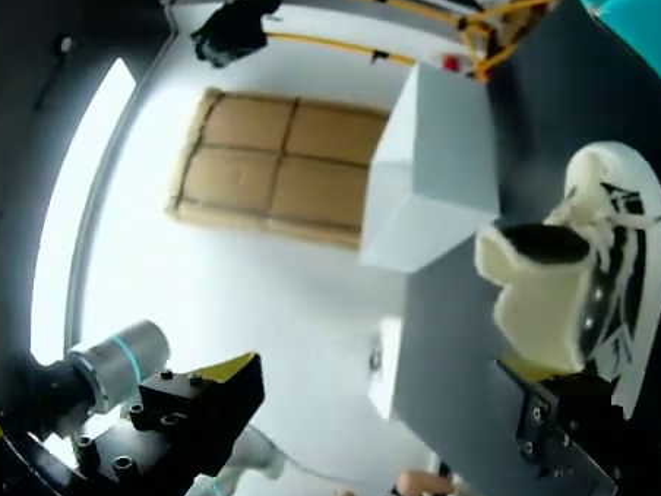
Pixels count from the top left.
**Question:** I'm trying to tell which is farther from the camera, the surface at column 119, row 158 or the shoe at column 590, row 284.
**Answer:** The surface at column 119, row 158

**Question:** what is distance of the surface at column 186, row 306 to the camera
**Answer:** 1.52m

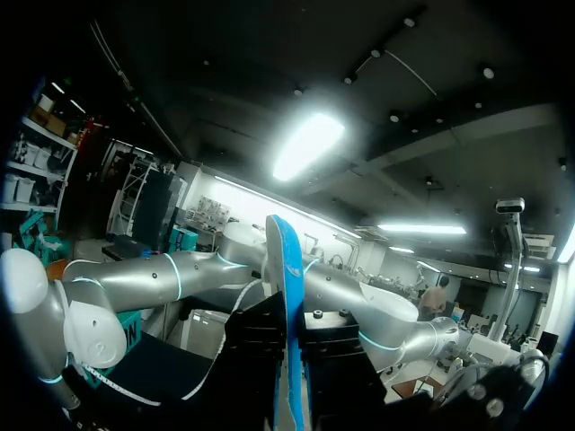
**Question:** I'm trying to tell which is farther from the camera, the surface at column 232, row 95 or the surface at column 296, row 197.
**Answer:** The surface at column 296, row 197

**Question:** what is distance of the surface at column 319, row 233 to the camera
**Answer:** 4.51m

